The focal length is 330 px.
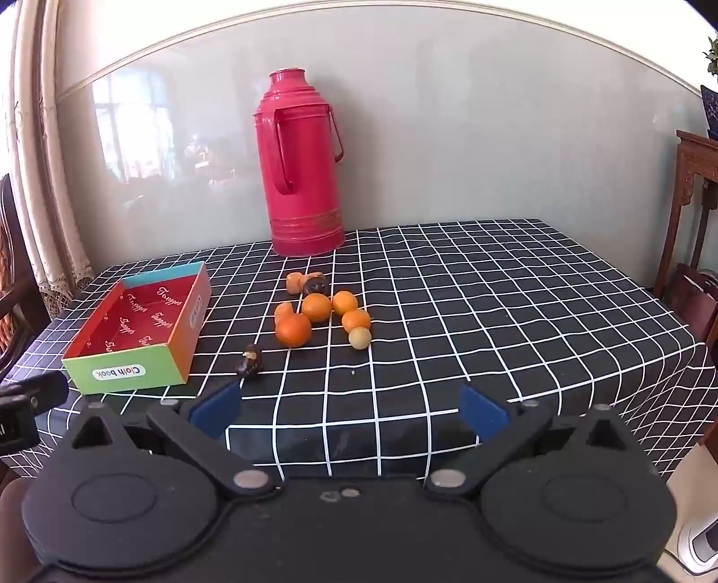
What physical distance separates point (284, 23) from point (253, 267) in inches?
21.51

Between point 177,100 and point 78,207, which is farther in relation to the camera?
point 78,207

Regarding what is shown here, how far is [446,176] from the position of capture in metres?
0.696

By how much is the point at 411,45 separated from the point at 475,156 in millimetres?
294

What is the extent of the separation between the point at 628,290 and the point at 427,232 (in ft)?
1.395

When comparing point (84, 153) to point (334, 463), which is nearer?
point (334, 463)

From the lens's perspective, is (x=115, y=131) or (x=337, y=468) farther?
(x=115, y=131)

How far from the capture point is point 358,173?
0.691 m

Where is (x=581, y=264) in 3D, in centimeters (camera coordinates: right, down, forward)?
(42.3, -7.3, 50.3)

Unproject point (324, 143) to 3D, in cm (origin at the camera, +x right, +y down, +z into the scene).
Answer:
(-4.7, -28.9, 55.1)

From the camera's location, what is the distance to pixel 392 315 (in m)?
0.424

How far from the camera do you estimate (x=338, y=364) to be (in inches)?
13.84

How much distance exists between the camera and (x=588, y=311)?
37.5 centimetres

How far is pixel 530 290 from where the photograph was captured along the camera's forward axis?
0.443 m

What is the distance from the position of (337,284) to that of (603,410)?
458 millimetres

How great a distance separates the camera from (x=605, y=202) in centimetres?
71.6

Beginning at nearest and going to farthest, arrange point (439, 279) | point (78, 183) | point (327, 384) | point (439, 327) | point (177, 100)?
point (327, 384)
point (439, 327)
point (439, 279)
point (177, 100)
point (78, 183)

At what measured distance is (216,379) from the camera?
0.341m

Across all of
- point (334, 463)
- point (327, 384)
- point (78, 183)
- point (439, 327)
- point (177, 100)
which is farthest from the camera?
point (78, 183)

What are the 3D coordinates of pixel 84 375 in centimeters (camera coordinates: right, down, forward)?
(-31.8, 8.5, 29.8)

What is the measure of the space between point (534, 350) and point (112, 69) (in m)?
1.041

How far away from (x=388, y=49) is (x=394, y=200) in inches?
13.92

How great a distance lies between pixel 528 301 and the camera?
0.420m
